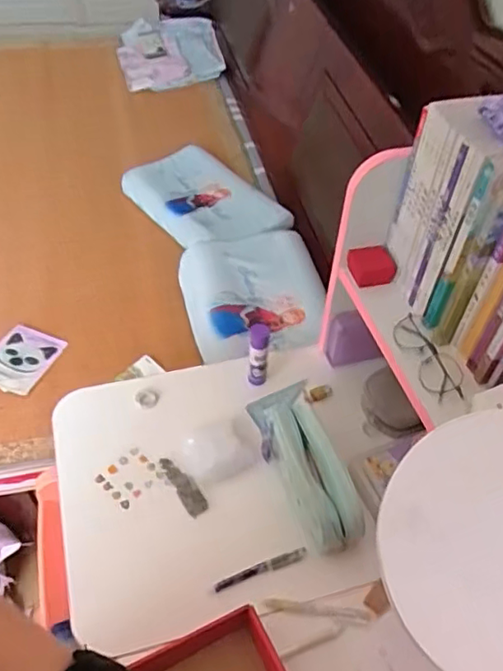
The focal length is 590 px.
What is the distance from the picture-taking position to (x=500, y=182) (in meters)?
0.60

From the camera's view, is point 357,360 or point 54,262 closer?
point 357,360

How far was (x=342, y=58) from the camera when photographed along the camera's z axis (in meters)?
1.30

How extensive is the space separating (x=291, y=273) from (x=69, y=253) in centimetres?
62.0

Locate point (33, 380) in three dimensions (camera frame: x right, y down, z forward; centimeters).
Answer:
(-42.2, 8.8, 113.4)

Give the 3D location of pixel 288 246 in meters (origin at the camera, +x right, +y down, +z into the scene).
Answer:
(0.085, -0.203, 1.363)

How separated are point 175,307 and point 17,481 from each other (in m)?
0.66

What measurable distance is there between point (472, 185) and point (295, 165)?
926 millimetres

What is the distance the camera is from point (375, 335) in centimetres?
93.9

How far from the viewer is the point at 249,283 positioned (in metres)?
1.24

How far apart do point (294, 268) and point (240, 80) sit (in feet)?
3.54

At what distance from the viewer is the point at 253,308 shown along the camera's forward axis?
120.9 centimetres

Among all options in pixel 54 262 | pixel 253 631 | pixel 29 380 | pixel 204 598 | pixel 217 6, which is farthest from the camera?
pixel 217 6

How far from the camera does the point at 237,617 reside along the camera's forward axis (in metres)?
0.62

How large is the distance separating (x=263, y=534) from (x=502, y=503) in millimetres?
473

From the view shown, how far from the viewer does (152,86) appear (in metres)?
1.98

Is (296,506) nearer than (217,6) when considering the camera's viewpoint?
Yes

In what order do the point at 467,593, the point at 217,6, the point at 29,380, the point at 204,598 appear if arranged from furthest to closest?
the point at 217,6 > the point at 29,380 > the point at 204,598 > the point at 467,593

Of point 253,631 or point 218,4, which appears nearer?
point 253,631

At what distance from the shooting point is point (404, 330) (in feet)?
2.52

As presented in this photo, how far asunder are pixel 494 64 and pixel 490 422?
33.69 inches

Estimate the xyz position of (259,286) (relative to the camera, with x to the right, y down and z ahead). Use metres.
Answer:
(0.018, -0.104, 1.272)

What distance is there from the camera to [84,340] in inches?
59.69
